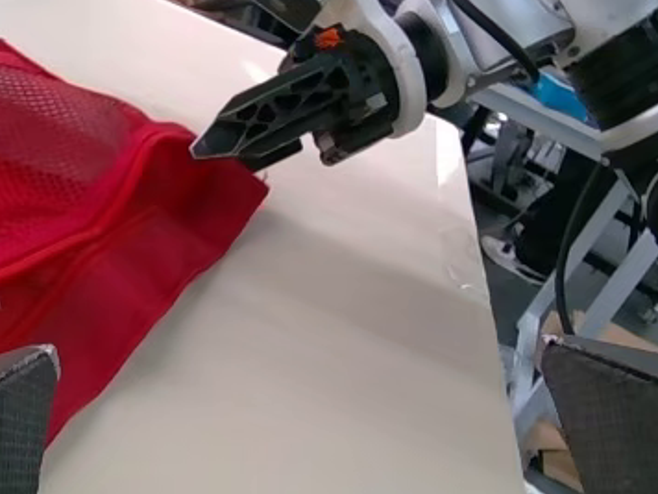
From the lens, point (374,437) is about 26.6 cm away.
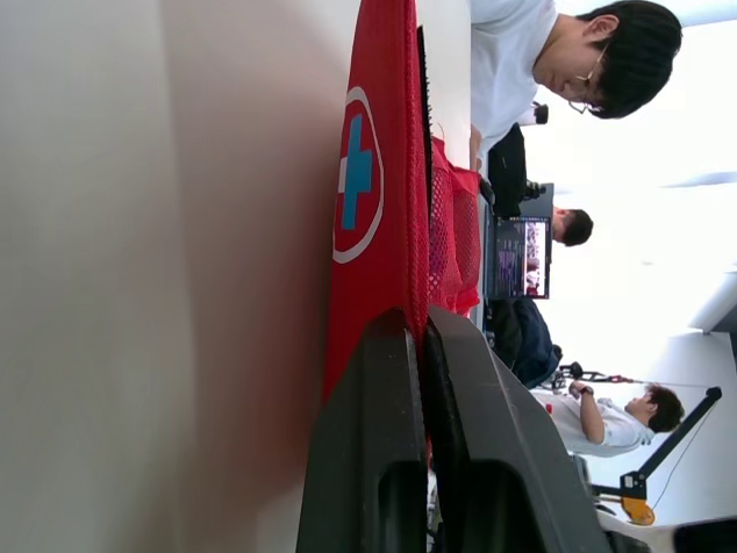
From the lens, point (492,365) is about 6.9 cm away.
